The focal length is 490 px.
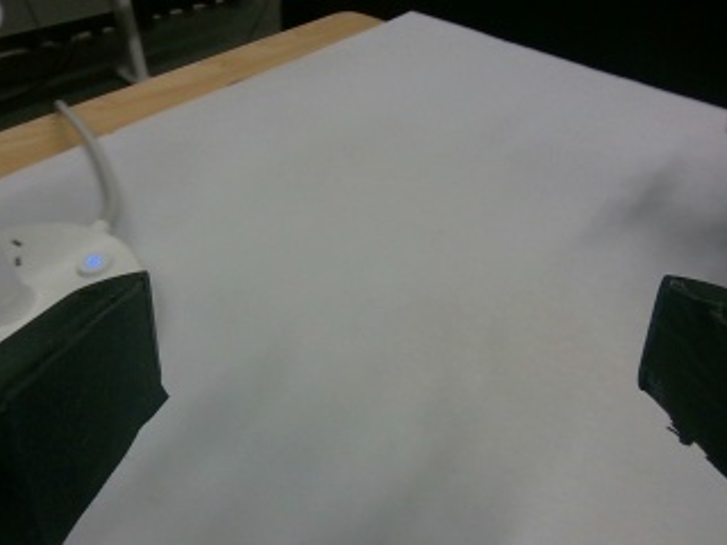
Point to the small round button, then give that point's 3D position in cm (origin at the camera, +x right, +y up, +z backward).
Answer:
(92,262), at (-12.9, 0.5, -23.0)

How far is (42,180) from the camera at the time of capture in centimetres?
31.8

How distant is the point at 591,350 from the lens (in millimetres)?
256

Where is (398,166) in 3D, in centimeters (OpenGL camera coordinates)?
(2.6, 7.7, -36.2)

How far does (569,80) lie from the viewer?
1.599ft

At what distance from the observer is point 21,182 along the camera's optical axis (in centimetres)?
31.6

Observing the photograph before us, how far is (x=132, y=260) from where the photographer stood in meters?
0.237

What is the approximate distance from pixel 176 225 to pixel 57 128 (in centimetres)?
19.2

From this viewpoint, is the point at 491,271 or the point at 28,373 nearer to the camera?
the point at 28,373

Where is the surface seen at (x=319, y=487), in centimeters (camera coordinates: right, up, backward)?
(-1.8, -8.6, -19.7)

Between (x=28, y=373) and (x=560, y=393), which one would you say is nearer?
(x=28, y=373)

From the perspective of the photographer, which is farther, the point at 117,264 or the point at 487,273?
the point at 487,273

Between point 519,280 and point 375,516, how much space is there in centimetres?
15.8

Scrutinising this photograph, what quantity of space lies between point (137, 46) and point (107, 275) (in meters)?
1.585

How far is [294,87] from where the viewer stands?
1.429ft

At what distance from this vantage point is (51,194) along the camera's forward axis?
1.015 feet

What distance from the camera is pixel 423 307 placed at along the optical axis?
268 mm

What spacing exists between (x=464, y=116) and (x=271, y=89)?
0.169 m
